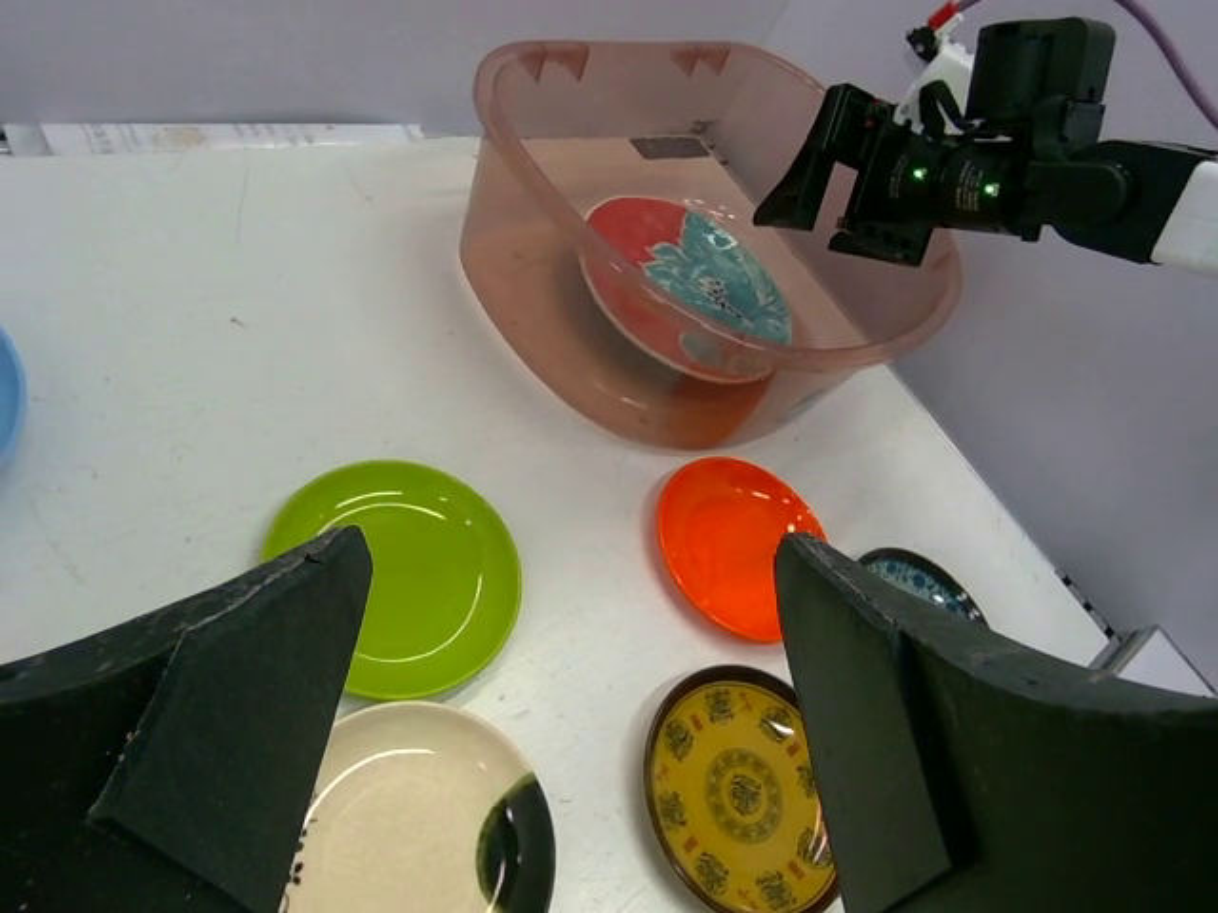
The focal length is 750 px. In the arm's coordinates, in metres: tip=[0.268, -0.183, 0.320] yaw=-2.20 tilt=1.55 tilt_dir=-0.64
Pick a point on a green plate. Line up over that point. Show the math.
Green plate: pixel (410, 573)
Spot straight below the gripper: (345, 836)
Gap right in the image ≈ 0.008 m
Gap up in the image ≈ 0.146 m
Image right, in the arm's axes = (cos(yaw), sin(yaw)) = (cos(-2.20), sin(-2.20)) = (-0.589, -0.808)
Image up, in the arm's axes = (-sin(yaw), cos(yaw)) = (0.808, -0.589)
Move = gap right × image right + gap up × image up = 0.008 × (-0.589, -0.808) + 0.146 × (0.808, -0.589) = (0.113, -0.092) m
New position = tip + move = (0.268, -0.183) + (0.113, -0.092) = (0.381, -0.275) m
Distance to move = √(0.113² + (-0.092)²) = 0.146 m
Already lined up (within 0.02 m)? 0.146 ≥ 0.02, so no
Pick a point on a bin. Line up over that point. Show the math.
Bin: pixel (526, 227)
Spot straight below the gripper: (345, 836)
Gap right in the image ≈ 0.030 m
Gap up in the image ≈ 0.370 m
Image right, in the arm's axes = (cos(yaw), sin(yaw)) = (cos(-2.20), sin(-2.20)) = (-0.589, -0.808)
Image up, in the arm's axes = (-sin(yaw), cos(yaw)) = (0.808, -0.589)
Move = gap right × image right + gap up × image up = 0.030 × (-0.589, -0.808) + 0.370 × (0.808, -0.589) = (0.281, -0.242) m
New position = tip + move = (0.268, -0.183) + (0.281, -0.242) = (0.549, -0.425) m
Distance to move = √(0.281² + (-0.242)²) = 0.371 m
Already lined up (within 0.02 m)? 0.371 ≥ 0.02, so no
